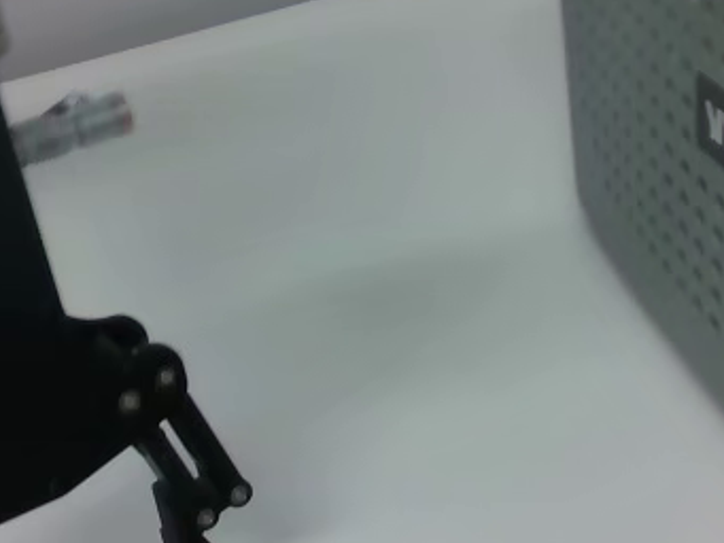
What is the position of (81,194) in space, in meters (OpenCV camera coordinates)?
(-0.122, -0.034, 0.556)

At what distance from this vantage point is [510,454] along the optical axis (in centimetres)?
38.9

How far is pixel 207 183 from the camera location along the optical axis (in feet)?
1.788

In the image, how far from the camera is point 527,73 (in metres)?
0.573

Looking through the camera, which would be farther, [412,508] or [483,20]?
[483,20]

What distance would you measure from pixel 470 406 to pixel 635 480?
5.9cm

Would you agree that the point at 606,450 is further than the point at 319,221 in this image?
No

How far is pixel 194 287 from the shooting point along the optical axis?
0.487 meters

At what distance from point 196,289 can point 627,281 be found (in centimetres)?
15.9

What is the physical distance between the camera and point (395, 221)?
0.499m

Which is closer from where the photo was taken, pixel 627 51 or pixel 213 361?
pixel 627 51

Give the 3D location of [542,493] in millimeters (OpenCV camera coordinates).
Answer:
(52, 65, 375)

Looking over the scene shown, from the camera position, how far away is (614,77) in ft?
1.284

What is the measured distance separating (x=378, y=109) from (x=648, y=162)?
20.9 centimetres

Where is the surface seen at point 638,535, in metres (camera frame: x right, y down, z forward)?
(0.076, 0.073, 0.357)

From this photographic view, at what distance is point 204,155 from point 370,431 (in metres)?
0.201

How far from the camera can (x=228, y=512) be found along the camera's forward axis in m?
0.389

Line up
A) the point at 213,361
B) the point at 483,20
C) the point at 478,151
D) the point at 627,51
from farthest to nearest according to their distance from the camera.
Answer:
the point at 483,20, the point at 478,151, the point at 213,361, the point at 627,51

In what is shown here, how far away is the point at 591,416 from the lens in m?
0.397

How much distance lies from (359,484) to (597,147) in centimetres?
13.5

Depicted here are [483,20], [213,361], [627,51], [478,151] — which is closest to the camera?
[627,51]

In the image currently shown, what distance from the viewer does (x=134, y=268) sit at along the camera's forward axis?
0.503m

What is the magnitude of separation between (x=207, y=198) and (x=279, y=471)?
170 millimetres
